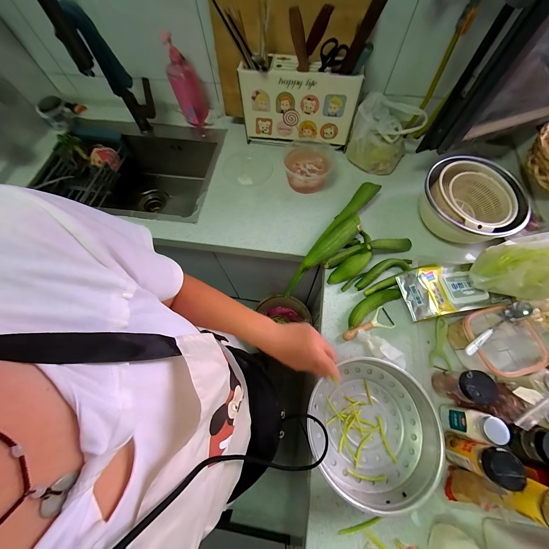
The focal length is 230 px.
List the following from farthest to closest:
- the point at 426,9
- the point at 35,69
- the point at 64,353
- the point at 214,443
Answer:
the point at 35,69 > the point at 426,9 > the point at 214,443 > the point at 64,353

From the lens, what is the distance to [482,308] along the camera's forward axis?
51.6cm

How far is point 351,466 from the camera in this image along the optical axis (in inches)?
18.95

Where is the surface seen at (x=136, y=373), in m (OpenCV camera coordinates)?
(-0.123, 0.088, 0.207)

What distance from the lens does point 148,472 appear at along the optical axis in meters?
0.194

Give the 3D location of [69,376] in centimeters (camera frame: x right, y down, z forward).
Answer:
(-14.4, 7.2, 16.3)

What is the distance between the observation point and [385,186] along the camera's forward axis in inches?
30.61

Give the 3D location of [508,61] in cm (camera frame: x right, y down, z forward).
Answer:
(45.0, -40.9, 44.3)

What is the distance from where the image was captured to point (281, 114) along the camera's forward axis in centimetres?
74.2

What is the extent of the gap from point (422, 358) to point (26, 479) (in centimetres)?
66.6

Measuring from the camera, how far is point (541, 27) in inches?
15.61

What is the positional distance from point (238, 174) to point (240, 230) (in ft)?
0.762

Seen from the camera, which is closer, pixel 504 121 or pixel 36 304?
pixel 36 304

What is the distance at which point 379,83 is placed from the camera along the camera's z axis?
2.486 feet

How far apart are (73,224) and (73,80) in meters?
1.163

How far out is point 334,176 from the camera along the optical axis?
2.566 ft

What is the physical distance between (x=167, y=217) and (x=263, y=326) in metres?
0.571

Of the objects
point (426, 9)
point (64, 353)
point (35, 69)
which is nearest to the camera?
point (64, 353)

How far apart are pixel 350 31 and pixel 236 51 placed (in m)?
0.307

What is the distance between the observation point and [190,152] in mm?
929

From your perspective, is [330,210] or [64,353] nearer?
[64,353]

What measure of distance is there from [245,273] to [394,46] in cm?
87.6

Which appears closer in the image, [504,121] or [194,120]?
[504,121]
